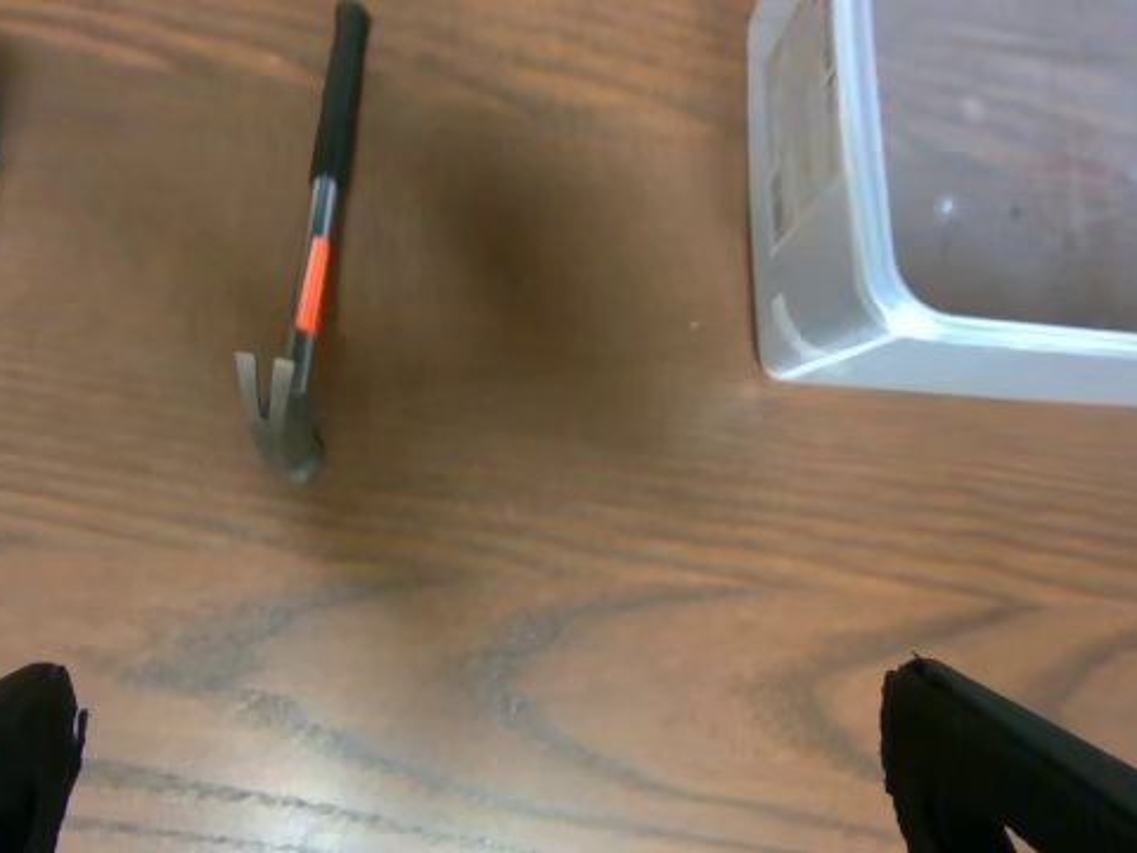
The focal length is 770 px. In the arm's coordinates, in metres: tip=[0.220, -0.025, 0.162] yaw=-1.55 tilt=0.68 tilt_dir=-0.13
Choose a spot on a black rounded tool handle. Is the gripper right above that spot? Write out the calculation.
Black rounded tool handle: at (325, 145)
Spot straight below the gripper: (436, 632)
Gap right in the image ≈ -0.046 m
Gap up in the image ≈ 0.170 m
Image right, in the arm's axes = (cos(yaw), sin(yaw)) = (cos(-1.55), sin(-1.55)) = (0.021, -1.000)
Image up, in the arm's axes = (-sin(yaw), cos(yaw)) = (1.000, 0.021)
Move = gap right × image right + gap up × image up = -0.046 × (0.021, -1.000) + 0.170 × (1.000, 0.021) = (0.169, 0.050) m
Goal = tip + move = (0.220, -0.025) + (0.169, 0.050) = (0.389, 0.025) m
Distance to move = √(0.169² + 0.050²) = 0.176 m
Lined up (within 0.02 m)? 0.176 ≥ 0.02, so no
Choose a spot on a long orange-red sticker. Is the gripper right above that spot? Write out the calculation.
Long orange-red sticker: at (311, 299)
Spot straight below the gripper: (436, 632)
Gap right in the image ≈ -0.046 m
Gap up in the image ≈ 0.107 m
Image right, in the arm's axes = (cos(yaw), sin(yaw)) = (cos(-1.55), sin(-1.55)) = (0.021, -1.000)
Image up, in the arm's axes = (-sin(yaw), cos(yaw)) = (1.000, 0.021)
Move = gap right × image right + gap up × image up = -0.046 × (0.021, -1.000) + 0.107 × (1.000, 0.021) = (0.106, 0.048) m
Goal = tip + move = (0.220, -0.025) + (0.106, 0.048) = (0.326, 0.023) m
Distance to move = √(0.106² + 0.048²) = 0.116 m
Lined up (within 0.02 m)? 0.116 ≥ 0.02, so no
